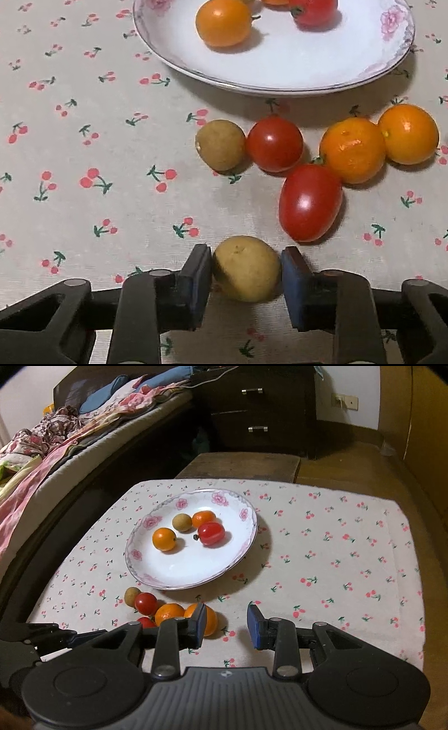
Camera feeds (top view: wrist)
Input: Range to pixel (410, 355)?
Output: 0.082 m
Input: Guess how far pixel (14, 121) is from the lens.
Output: 0.230 m
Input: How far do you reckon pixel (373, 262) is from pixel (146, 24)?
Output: 0.194 m
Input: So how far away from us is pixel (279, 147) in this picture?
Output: 0.190 m
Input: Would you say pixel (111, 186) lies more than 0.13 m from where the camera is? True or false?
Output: True
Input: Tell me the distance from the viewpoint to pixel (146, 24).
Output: 0.233 m
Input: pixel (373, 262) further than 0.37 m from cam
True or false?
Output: False
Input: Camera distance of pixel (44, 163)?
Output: 0.214 m
